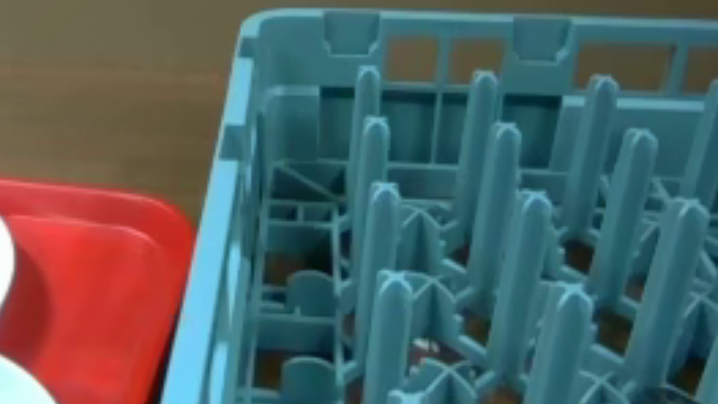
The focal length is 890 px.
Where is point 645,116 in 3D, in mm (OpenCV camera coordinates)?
(140, -44, 471)

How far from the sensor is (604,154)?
457mm

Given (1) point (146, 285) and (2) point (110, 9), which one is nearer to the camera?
(1) point (146, 285)

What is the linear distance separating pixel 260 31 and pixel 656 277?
20.9cm

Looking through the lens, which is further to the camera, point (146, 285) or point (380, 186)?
point (146, 285)

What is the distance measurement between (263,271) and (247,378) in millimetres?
78

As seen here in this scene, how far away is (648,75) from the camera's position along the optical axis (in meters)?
0.480

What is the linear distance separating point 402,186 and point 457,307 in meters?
0.109

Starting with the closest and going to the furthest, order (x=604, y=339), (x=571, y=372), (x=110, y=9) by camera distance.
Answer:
(x=571, y=372) < (x=604, y=339) < (x=110, y=9)

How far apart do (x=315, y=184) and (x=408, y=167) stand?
2.07 inches

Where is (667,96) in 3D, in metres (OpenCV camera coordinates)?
(0.152, -0.055, 0.477)

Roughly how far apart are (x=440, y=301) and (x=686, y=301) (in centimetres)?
9.0

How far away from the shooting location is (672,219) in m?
0.341

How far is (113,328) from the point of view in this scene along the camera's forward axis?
0.382m

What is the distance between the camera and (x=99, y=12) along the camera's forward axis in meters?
0.600

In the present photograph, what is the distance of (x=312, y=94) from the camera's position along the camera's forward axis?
468 mm

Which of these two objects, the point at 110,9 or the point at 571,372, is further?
the point at 110,9

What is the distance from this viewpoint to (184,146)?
0.530 m

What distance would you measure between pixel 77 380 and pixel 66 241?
0.099 m

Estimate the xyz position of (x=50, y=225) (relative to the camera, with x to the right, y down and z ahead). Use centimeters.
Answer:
(-15.9, 1.3, 44.2)

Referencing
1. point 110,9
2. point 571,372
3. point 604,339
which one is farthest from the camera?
point 110,9

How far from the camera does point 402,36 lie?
0.455 meters

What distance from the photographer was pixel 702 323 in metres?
0.389
